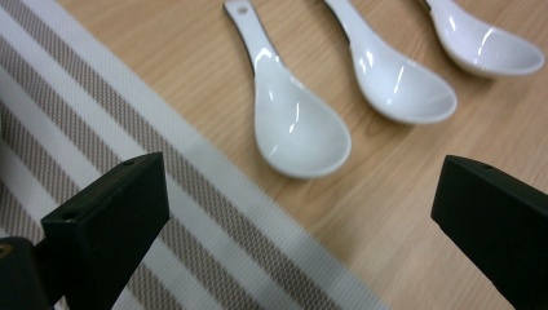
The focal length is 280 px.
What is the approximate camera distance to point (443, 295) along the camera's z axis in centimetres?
12.6

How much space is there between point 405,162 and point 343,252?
0.194 ft

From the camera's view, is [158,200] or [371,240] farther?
[371,240]

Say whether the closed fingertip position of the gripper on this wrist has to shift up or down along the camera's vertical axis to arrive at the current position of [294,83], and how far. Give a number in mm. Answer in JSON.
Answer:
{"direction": "up", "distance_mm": 47}

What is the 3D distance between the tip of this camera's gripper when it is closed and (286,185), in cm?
2.9

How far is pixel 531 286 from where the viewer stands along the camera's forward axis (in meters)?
0.062

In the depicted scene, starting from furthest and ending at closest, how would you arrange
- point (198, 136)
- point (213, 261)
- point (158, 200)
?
point (198, 136) > point (213, 261) > point (158, 200)

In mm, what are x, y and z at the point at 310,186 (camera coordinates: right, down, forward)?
(18, 16, 141)

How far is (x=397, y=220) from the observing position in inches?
5.40

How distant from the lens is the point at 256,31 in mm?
164

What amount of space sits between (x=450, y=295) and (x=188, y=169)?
0.136m

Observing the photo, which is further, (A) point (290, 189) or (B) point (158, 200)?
(A) point (290, 189)

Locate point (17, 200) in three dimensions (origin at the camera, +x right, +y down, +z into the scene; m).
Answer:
(-0.122, 0.022, 0.132)

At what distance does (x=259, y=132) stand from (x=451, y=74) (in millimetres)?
128

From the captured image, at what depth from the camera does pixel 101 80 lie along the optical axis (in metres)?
0.159

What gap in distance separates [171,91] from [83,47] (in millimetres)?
64

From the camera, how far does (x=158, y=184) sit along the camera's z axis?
0.269 feet

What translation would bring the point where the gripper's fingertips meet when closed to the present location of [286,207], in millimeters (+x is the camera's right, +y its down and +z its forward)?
(-4, 18, 23)

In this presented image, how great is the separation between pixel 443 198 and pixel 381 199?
5.5cm

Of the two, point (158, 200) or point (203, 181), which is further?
point (203, 181)

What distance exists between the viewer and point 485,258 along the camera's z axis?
2.87 inches

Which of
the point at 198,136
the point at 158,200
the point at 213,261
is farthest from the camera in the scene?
the point at 198,136

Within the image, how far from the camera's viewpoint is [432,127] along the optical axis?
157 mm

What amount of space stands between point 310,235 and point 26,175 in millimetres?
142

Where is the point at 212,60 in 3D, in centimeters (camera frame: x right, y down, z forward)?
(-3.7, -5.7, 16.8)

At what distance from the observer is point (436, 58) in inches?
6.92

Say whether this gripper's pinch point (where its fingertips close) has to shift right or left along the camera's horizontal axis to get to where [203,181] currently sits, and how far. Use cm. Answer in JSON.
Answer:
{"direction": "left", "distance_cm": 4.5}
